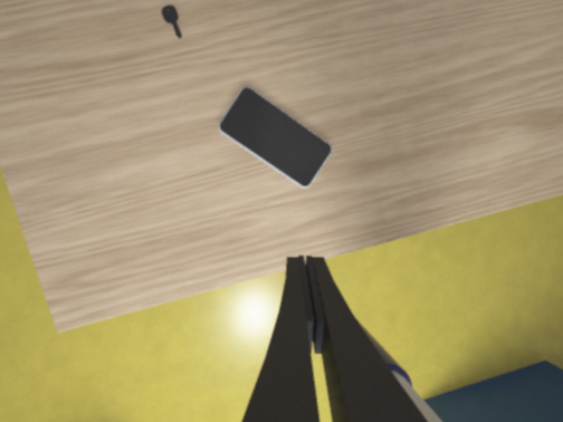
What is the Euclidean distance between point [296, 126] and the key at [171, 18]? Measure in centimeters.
They're about 21.3cm apart.
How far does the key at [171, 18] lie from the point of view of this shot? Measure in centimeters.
Estimated at 35.4cm.
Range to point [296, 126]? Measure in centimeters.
Around 37.7cm.
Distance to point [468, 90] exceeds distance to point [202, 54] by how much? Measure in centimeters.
5.5cm.
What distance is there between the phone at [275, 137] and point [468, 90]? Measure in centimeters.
Approximately 29.9cm.
